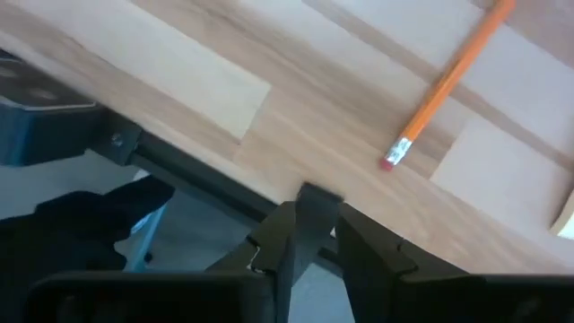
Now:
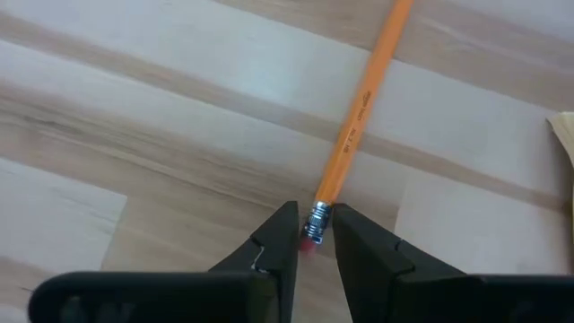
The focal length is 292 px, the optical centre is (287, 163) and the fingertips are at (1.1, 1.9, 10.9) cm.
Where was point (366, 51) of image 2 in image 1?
[482, 12]
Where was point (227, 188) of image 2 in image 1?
[341, 97]
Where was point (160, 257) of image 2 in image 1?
[286, 132]
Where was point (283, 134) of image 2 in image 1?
[394, 66]
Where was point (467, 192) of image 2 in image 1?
[508, 141]
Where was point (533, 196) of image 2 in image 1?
[556, 155]
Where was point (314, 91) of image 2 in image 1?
[428, 40]
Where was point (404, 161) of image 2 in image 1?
[472, 107]
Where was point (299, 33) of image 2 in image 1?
out of view
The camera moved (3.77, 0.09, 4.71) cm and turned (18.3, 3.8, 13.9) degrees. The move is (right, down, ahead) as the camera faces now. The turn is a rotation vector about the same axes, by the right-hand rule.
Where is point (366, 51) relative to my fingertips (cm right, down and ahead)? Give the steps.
Match in image 1: (482, 12)
Lens distortion: small
With the camera's turn undone = (482, 12) rotated by (-18.3, -3.8, -13.9) degrees = (410, 86)
Parallax in x = 410 - 366 = 44 px
Pixels from centre = 410 - 287 = 123 px
Depth = (focal length * move right - pixels from centre * move ahead) / parallax = (292 * 3.77 - 123 * 4.71) / 44 = (1100.84 - 579.33) / 44 = 521.51 / 44 = 11.9 cm
Right of the camera = (x - centre x) * depth / focal length = (366 - 287) * 11.9 / 292 = 3.2 cm
Down from the camera = (y - centre y) * depth / focal length = (51 - 163) * 11.9 / 292 = -4.6 cm
From the fingertips = (right, down, depth) - fingertips = (3.2, -4.6, 11.9) - (1.1, 1.9, 10.9) = (2.1, -6.5, 1.0) cm
Between the fingers? no
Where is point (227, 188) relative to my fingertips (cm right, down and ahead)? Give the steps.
Match in image 1: (341, 97)
Lens distortion: small
With the camera's turn undone = (341, 97) rotated by (-18.3, -3.8, -13.9) degrees = (314, 182)
Parallax in x = 314 - 227 = 87 px
Pixels from centre = 314 - 287 = 27 px
Depth = (focal length * move right - pixels from centre * move ahead) / parallax = (292 * 3.77 - 27 * 4.71) / 87 = (1100.84 - 127.17) / 87 = 973.67 / 87 = 11.2 cm
Right of the camera = (x - centre x) * depth / focal length = (227 - 287) * 11.2 / 292 = -2.3 cm
Down from the camera = (y - centre y) * depth / focal length = (188 - 163) * 11.2 / 292 = 1.0 cm
From the fingertips = (right, down, depth) - fingertips = (-2.3, 1.0, 11.2) - (1.1, 1.9, 10.9) = (-3.4, -0.9, 0.3) cm
Between the fingers? maybe
